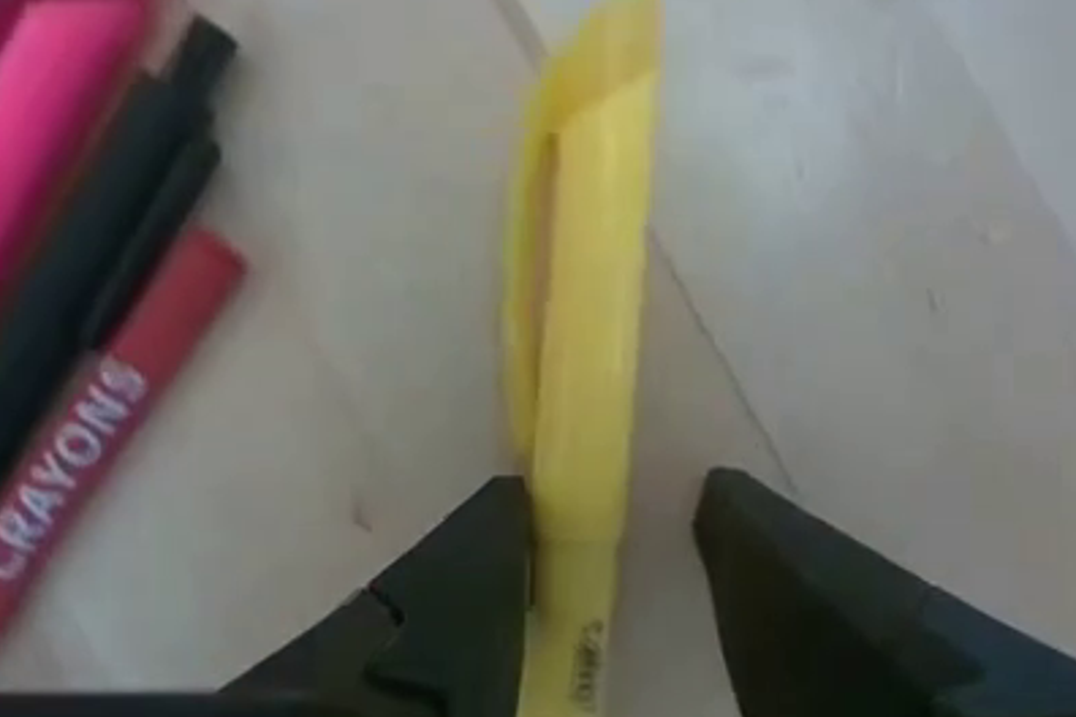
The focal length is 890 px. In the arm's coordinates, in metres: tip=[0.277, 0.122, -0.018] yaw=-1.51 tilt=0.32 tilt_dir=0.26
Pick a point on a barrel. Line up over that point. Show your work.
Barrel: pixel (563, 560)
Where the gripper would land: (623, 510)
Offset right in the picture ≈ -0.006 m
Offset up in the picture ≈ -0.005 m
Picture right, in the arm's axes = (cos(yaw), sin(yaw)) = (cos(-1.51), sin(-1.51)) = (0.061, -0.998)
Picture up, in the arm's axes = (-sin(yaw), cos(yaw)) = (0.998, 0.061)
Move = offset right × picture right + offset up × picture up = -0.006 × (0.061, -0.998) + (-0.005) × (0.998, 0.061) = (-0.005, 0.006) m
New position = tip + move = (0.277, 0.122) + (-0.005, 0.006) = (0.272, 0.128) m
Length of the move = √((-0.005)² + 0.006²) = 0.008 m
Lined up before the move (within 0.02 m)? 0.008 < 0.02, so yes
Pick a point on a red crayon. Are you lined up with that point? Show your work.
Red crayon: pixel (74, 479)
Where the gripper would land: (623, 510)
Offset right in the picture ≈ -0.068 m
Offset up in the picture ≈ 0.003 m
Picture right, in the arm's axes = (cos(yaw), sin(yaw)) = (cos(-1.51), sin(-1.51)) = (0.061, -0.998)
Picture up, in the arm's axes = (-sin(yaw), cos(yaw)) = (0.998, 0.061)
Move = offset right × picture right + offset up × picture up = -0.068 × (0.061, -0.998) + 0.003 × (0.998, 0.061) = (-0.001, 0.068) m
New position = tip + move = (0.277, 0.122) + (-0.001, 0.068) = (0.276, 0.190) m
Length of the move = √((-0.001)² + 0.068²) = 0.068 m
Lined up (within 0.02 m)? 0.068 ≥ 0.02, so no
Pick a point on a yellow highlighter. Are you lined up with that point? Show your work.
Yellow highlighter: pixel (577, 275)
Where the gripper would land: (623, 510)
Offset right in the picture ≈ -0.005 m
Offset up in the picture ≈ 0.028 m
Picture right, in the arm's axes = (cos(yaw), sin(yaw)) = (cos(-1.51), sin(-1.51)) = (0.061, -0.998)
Picture up, in the arm's axes = (-sin(yaw), cos(yaw)) = (0.998, 0.061)
Move = offset right × picture right + offset up × picture up = -0.005 × (0.061, -0.998) + 0.028 × (0.998, 0.061) = (0.028, 0.007) m
New position = tip + move = (0.277, 0.122) + (0.028, 0.007) = (0.305, 0.129) m
Length of the move = √(0.028² + 0.007²) = 0.029 m
Lined up (within 0.02 m)? 0.029 ≥ 0.02, so no
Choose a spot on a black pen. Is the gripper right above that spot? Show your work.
Black pen: pixel (74, 329)
Where the gripper would land: (623, 510)
Offset right in the picture ≈ -0.068 m
Offset up in the picture ≈ 0.022 m
Picture right, in the arm's axes = (cos(yaw), sin(yaw)) = (cos(-1.51), sin(-1.51)) = (0.061, -0.998)
Picture up, in the arm's axes = (-sin(yaw), cos(yaw)) = (0.998, 0.061)
Move = offset right × picture right + offset up × picture up = -0.068 × (0.061, -0.998) + 0.022 × (0.998, 0.061) = (0.018, 0.069) m
New position = tip + move = (0.277, 0.122) + (0.018, 0.069) = (0.295, 0.191) m
Length of the move = √(0.018² + 0.069²) = 0.071 m
Lined up (within 0.02 m)? 0.071 ≥ 0.02, so no
